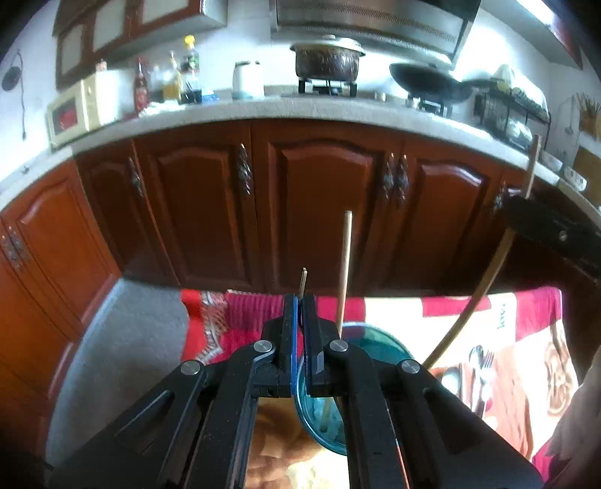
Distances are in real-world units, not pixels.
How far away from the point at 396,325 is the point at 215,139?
60.0 cm

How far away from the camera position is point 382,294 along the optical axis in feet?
2.916

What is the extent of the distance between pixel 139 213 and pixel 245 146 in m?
0.496

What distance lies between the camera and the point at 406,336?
11.69 inches

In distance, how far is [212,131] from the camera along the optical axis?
538 millimetres

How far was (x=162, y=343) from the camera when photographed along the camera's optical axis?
79.8 centimetres

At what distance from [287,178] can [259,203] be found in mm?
116

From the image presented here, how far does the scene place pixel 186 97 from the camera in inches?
24.79

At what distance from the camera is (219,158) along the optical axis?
23.24 inches

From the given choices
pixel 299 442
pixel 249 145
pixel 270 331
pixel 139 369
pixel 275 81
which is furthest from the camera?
pixel 275 81

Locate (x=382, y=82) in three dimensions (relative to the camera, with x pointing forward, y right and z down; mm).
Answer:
(836, 401, -767)

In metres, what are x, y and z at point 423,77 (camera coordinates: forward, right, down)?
(0.526, 0.417, -0.555)

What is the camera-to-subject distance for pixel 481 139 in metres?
0.448

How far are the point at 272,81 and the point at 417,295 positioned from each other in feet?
3.812

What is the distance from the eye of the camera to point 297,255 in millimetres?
793

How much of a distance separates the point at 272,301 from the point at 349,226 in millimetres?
192

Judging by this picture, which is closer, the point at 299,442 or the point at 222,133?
the point at 299,442

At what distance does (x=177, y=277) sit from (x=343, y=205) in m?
0.761

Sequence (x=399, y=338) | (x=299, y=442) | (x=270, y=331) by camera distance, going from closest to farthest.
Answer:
(x=270, y=331), (x=299, y=442), (x=399, y=338)

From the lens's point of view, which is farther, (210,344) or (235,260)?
(235,260)

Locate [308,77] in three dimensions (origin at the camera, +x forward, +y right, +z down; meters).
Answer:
(0.610, 0.039, -0.549)

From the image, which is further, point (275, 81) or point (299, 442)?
point (275, 81)

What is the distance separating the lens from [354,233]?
0.716m
